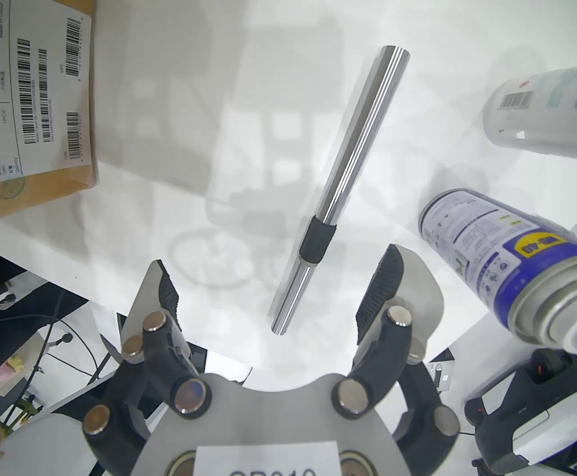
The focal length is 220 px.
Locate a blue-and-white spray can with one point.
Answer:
[490, 253]

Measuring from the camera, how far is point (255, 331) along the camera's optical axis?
0.23 meters

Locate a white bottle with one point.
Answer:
(532, 112)

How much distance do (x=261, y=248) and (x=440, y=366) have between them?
1104mm

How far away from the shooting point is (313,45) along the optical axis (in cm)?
12.1

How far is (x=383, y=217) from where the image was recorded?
16.0 cm

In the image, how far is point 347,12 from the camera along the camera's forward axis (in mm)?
111

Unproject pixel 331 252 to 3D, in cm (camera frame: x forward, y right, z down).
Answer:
(17.9, 4.0, 1.5)

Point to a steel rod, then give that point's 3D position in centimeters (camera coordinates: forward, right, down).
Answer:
[341,181], at (14.5, 4.0, -3.6)

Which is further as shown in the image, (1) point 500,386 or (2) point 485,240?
(1) point 500,386

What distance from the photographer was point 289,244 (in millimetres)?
183

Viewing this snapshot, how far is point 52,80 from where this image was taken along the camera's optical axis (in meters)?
0.12

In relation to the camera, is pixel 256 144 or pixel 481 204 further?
pixel 256 144

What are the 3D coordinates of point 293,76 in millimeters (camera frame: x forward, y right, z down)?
(129, 7, -97)

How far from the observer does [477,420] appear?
0.94 meters

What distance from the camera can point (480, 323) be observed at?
85.1 centimetres

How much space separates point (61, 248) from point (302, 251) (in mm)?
264

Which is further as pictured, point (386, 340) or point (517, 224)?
point (517, 224)

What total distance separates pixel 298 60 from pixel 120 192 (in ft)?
0.57

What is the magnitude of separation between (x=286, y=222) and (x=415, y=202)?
9.5cm
